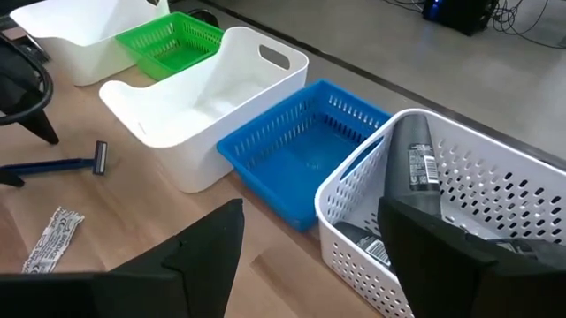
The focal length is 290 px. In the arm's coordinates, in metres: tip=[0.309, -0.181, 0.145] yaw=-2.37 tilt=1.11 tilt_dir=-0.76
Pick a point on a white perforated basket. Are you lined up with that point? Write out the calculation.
White perforated basket: at (495, 185)
Going straight down, the gripper lands at: (315, 317)
Offset right in the picture ≈ 0.155 m
Offset up in the picture ≈ 0.086 m
Picture right, in the arm's axes = (cos(yaw), sin(yaw)) = (cos(-2.37), sin(-2.37)) = (-0.717, -0.697)
Picture up, in the arm's axes = (-sin(yaw), cos(yaw)) = (0.697, -0.717)
Move = offset right × picture right + offset up × picture up = 0.155 × (-0.717, -0.697) + 0.086 × (0.697, -0.717) = (-0.051, -0.170) m
New position = tip + move = (0.309, -0.181) + (-0.051, -0.170) = (0.258, -0.351) m
Length of the move = √((-0.051)² + (-0.170)²) = 0.177 m
Lined up (within 0.02 m)? 0.177 ≥ 0.02, so no
